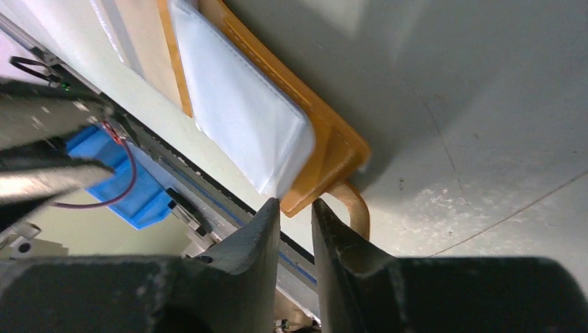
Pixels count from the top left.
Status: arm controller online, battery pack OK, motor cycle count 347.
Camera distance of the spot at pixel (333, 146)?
Looks like 0.099 m.

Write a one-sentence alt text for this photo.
Dark gripper fingers reach toward a brown and white object lying on a scuffed grey surface.

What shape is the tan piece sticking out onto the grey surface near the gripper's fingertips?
Curved, like a hook

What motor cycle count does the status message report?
The status message reports a motor cycle count of 347.

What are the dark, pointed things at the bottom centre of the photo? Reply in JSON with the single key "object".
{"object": "gripper fingers"}

